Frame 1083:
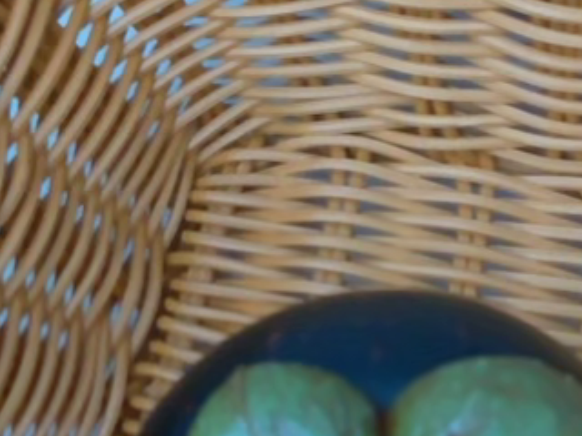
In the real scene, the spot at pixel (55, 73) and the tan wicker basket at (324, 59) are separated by 5 centimetres, point to point.
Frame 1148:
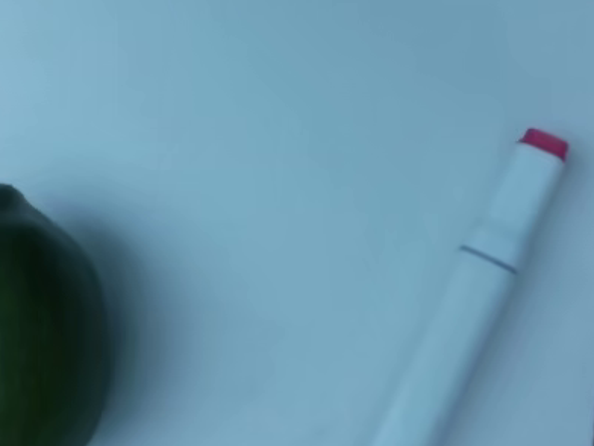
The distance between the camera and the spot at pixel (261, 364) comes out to 26 centimetres.
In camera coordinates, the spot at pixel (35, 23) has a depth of 29 centimetres.
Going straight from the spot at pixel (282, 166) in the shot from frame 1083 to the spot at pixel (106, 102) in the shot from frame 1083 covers 4 centimetres.
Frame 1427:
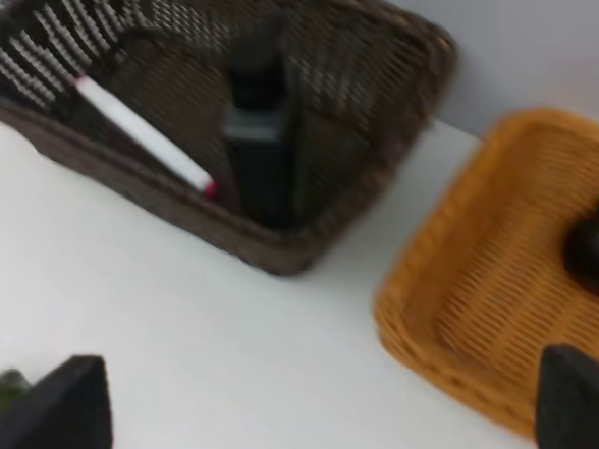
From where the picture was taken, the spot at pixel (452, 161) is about 46 centimetres away.
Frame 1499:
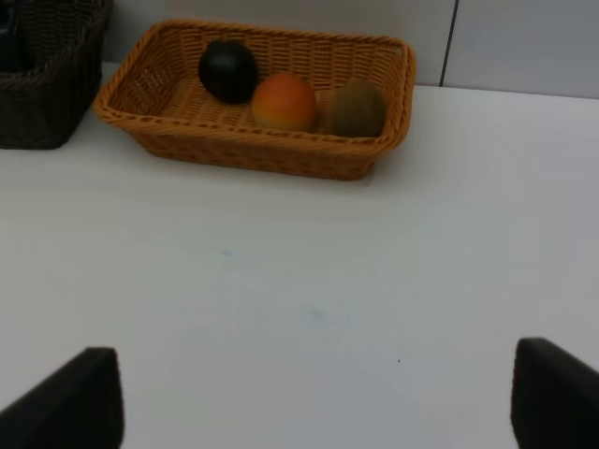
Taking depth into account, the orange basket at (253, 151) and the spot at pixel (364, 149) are 11 centimetres apart.
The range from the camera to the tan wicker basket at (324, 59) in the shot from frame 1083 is 21 centimetres.
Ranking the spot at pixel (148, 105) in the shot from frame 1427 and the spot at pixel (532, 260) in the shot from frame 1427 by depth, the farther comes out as the spot at pixel (148, 105) in the shot from frame 1427.
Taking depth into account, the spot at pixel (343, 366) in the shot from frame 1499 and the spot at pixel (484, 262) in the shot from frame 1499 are 16 centimetres apart.
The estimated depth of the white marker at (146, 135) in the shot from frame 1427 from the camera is 46 centimetres.
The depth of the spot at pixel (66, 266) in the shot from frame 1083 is 20 centimetres.
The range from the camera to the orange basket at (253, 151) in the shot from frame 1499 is 53 centimetres.
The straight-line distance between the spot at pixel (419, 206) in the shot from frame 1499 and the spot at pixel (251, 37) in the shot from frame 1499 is 28 centimetres.
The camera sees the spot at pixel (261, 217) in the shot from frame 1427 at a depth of 42 centimetres.
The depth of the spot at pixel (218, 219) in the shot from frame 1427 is 35 centimetres.
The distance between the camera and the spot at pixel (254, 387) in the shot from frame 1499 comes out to 41 centimetres.
